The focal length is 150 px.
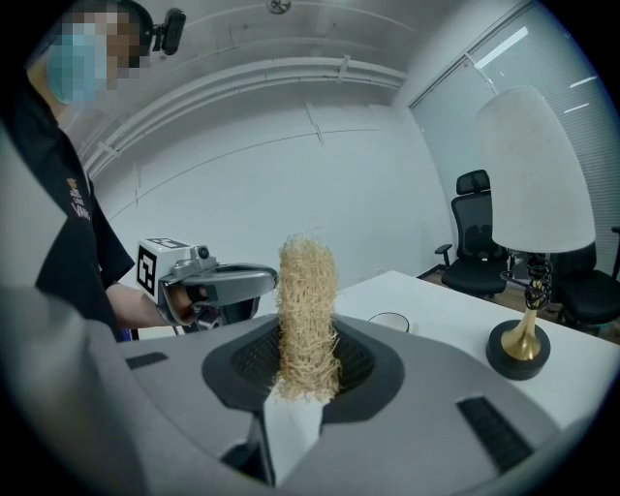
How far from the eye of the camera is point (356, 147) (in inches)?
62.29

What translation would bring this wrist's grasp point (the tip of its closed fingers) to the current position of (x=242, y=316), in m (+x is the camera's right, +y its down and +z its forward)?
(-0.075, 0.036, 0.054)

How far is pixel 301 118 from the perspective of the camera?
4.909ft

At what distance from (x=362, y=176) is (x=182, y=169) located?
2.213 metres

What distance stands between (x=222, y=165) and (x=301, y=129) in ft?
3.373

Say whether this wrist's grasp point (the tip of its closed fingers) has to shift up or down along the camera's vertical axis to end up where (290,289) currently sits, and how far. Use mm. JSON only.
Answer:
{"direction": "up", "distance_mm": 24}

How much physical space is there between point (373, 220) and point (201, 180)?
2058 millimetres

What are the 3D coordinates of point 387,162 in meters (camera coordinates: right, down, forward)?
(1.020, -1.061, 1.630)

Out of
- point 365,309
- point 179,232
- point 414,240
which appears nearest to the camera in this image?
point 365,309

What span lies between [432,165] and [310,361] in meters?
2.447

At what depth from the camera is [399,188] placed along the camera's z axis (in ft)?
5.430

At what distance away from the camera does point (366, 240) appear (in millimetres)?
1628

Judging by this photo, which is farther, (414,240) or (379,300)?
(414,240)

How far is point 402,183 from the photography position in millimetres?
1658

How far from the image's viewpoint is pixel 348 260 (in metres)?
1.611

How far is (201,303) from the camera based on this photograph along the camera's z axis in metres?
0.137

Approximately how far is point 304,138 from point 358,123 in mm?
807

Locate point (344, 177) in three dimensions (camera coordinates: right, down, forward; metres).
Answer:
(0.399, -0.758, 1.576)

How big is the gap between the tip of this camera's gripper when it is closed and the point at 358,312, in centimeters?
42.9

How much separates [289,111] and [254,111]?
1.470 ft

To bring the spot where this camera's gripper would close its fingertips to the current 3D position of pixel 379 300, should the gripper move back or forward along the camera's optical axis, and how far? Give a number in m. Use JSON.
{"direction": "forward", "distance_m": 0.368}

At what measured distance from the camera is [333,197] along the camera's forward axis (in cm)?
157.0

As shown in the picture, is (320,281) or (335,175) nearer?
(320,281)

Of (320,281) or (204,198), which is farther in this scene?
(204,198)

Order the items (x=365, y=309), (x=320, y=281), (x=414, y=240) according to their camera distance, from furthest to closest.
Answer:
1. (x=414, y=240)
2. (x=365, y=309)
3. (x=320, y=281)

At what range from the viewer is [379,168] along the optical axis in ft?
5.308

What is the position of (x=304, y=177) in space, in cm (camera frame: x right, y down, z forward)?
(-5.4, -72.5, 152.8)
